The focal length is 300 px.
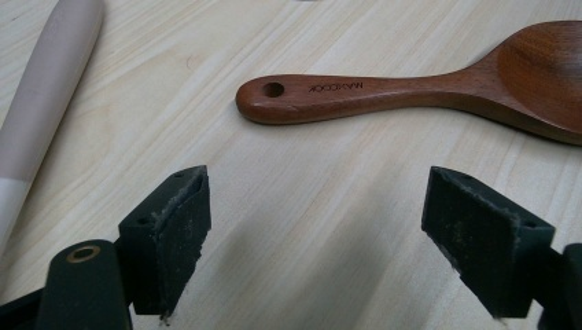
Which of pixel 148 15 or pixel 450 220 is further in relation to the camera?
pixel 148 15

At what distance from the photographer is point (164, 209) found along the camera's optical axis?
69 millimetres

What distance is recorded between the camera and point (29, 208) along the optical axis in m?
0.124

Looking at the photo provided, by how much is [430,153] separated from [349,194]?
0.046 meters

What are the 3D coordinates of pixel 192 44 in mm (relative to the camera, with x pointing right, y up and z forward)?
(-55, 67, 166)

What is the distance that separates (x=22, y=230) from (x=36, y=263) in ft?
0.053

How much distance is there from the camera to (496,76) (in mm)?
144

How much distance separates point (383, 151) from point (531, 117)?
70 mm

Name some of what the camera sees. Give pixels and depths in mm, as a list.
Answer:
- dark wooden spoon (424, 88): 140 mm
- pale-handled utensil (41, 117): 125 mm

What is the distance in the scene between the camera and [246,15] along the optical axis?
177 mm

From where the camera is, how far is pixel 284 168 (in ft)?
0.444

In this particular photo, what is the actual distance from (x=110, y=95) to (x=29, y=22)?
0.077 m

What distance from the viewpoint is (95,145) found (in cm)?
13.8

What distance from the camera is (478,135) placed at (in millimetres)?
146

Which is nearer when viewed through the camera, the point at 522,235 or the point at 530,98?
the point at 522,235

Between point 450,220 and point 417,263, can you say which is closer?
point 450,220

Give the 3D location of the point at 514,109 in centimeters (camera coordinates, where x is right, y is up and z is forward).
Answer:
(10.4, 2.6, 13.7)

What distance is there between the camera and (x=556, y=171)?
138 millimetres
